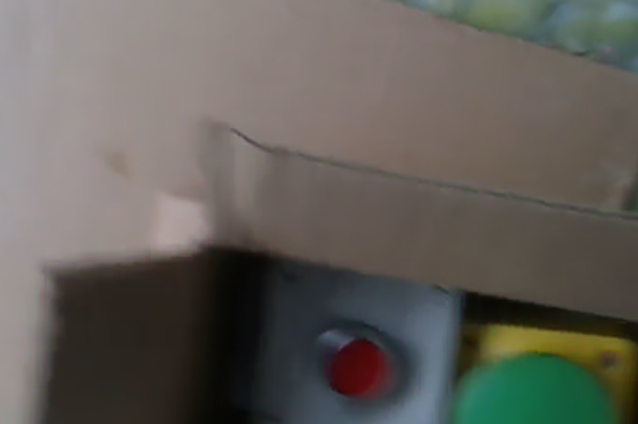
> how far between the red button seen at (359,367) and the green button seen at (532,413)
Report lengths in centimeters. Roughly is fine. Number only.
7
> depth from camera for the green button seen at (532,413)
Report lengths in centimeters. Roughly is fine. Number only.
31
> Jaw opening for the red button seen at (359,367)? Report lengths in centimeters. Roughly is fine. Number only.
2
> Give me the depth of the red button seen at (359,367). Report lengths in centimeters. Roughly is fine. Number only.
30
